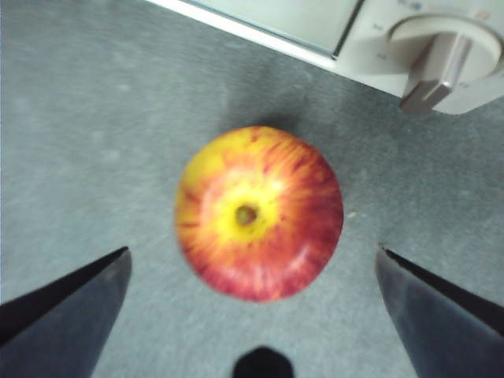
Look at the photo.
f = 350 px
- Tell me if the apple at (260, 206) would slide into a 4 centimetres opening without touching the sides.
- No
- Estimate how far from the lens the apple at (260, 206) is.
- Depth: 5.3 inches.
